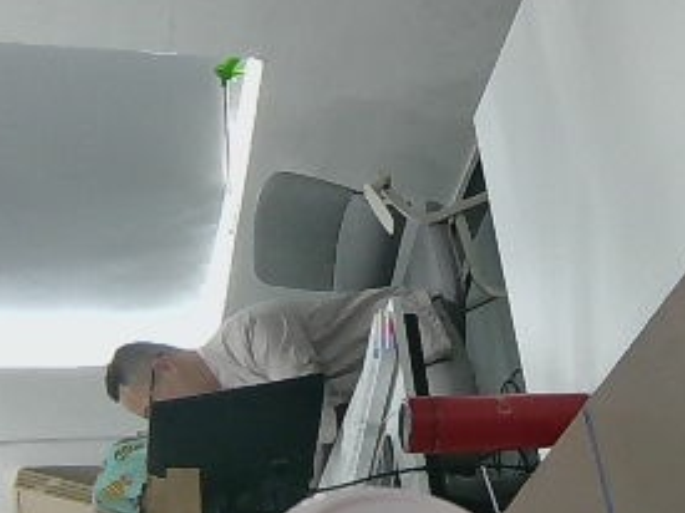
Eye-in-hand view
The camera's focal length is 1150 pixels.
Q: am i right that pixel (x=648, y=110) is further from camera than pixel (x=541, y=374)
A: No
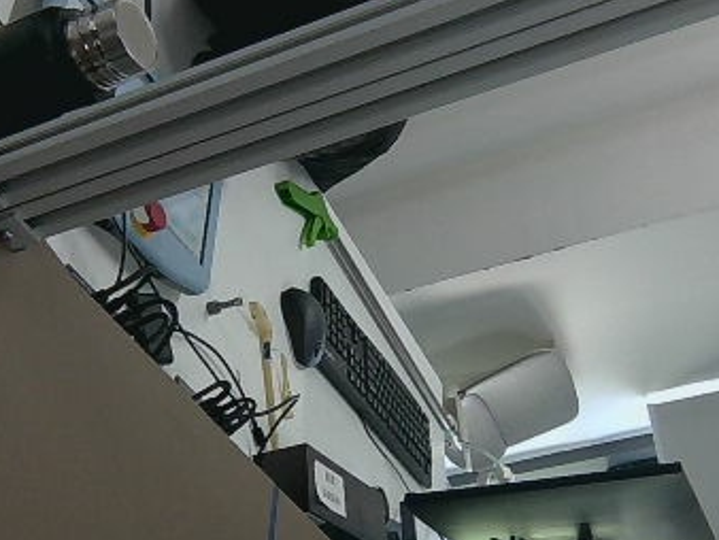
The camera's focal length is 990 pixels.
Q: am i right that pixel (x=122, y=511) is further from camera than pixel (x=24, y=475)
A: Yes
